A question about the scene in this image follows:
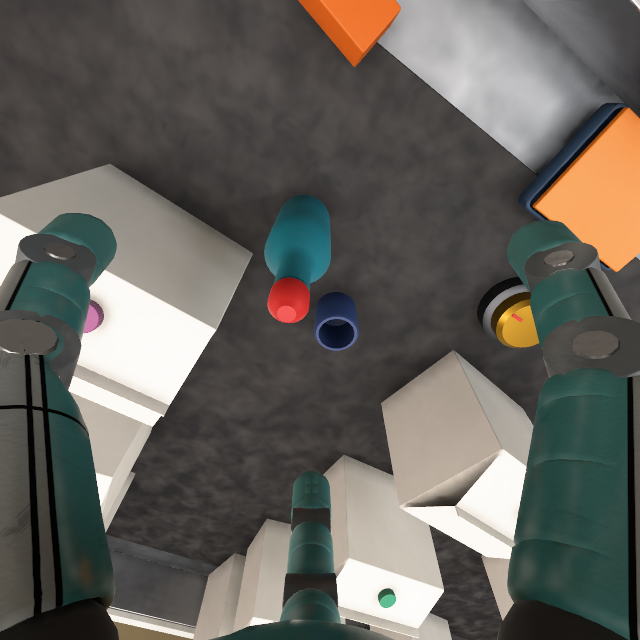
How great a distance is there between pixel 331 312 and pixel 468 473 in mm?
286

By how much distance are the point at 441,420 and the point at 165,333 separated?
1.395 feet

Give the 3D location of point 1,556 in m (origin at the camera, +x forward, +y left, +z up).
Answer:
(0.042, 0.038, -0.028)

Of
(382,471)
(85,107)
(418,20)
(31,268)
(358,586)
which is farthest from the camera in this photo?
(382,471)

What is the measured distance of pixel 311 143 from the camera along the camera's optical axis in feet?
1.500

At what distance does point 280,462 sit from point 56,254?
0.798 m

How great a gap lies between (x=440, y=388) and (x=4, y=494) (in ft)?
2.001

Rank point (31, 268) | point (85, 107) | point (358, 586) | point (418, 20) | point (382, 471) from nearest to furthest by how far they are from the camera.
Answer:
point (31, 268)
point (418, 20)
point (85, 107)
point (358, 586)
point (382, 471)

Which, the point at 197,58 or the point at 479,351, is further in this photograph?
the point at 479,351

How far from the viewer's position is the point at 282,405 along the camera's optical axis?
0.710 metres

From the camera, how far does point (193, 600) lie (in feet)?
3.569

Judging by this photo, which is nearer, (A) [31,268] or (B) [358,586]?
(A) [31,268]

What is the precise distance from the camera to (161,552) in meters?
1.074

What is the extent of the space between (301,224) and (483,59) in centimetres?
29.9

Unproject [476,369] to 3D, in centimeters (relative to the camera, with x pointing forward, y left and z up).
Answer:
(64.7, -28.6, -9.1)

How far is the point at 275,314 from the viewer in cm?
29.7

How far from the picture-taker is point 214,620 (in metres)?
0.931

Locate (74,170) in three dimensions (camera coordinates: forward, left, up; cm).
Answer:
(48.0, 33.3, 20.3)

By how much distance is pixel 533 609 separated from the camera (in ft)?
0.145

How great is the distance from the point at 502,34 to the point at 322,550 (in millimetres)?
539

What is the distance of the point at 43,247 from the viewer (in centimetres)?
8.7

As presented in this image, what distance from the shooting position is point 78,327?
7.9 centimetres
